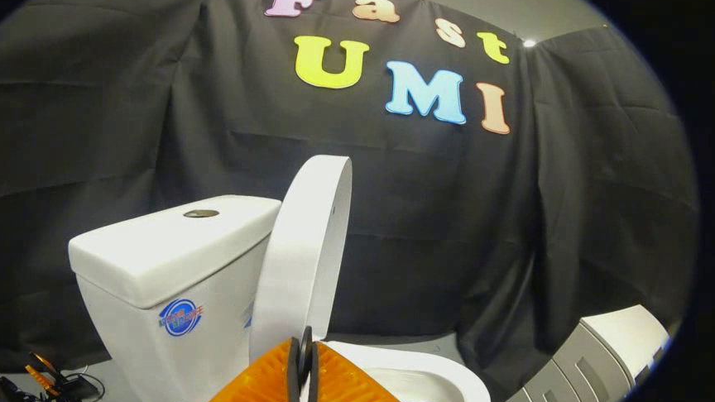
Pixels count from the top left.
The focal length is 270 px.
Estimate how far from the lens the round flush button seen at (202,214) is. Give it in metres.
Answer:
0.290
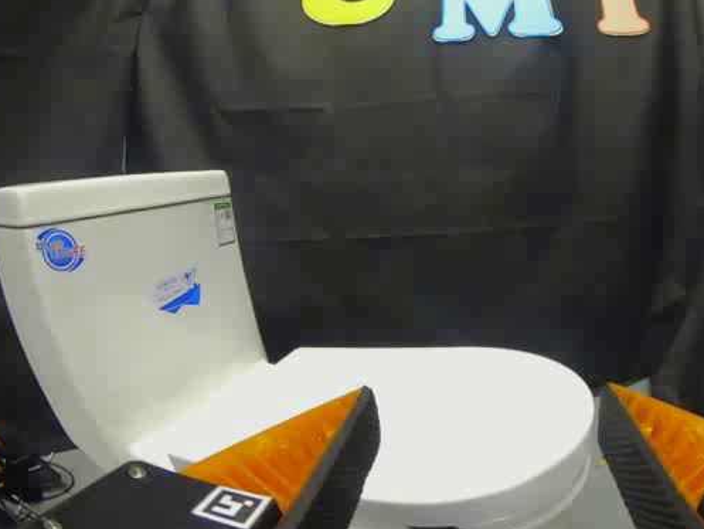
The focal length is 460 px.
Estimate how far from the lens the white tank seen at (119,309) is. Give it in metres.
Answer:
0.455
